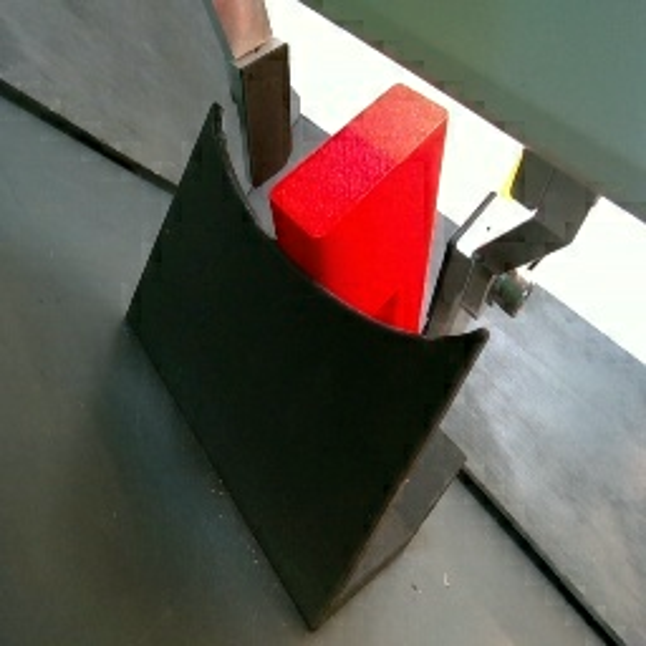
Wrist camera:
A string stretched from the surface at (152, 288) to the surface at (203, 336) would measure 0.034 m.
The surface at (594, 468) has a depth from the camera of 0.300 m.
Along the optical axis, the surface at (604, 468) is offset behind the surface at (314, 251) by 0.183 m.
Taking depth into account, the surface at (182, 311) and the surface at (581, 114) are 0.126 m apart.
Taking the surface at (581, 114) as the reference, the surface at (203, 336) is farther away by 0.078 m.
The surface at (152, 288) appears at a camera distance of 0.157 m.
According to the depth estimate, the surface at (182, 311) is 0.146 m from the camera.
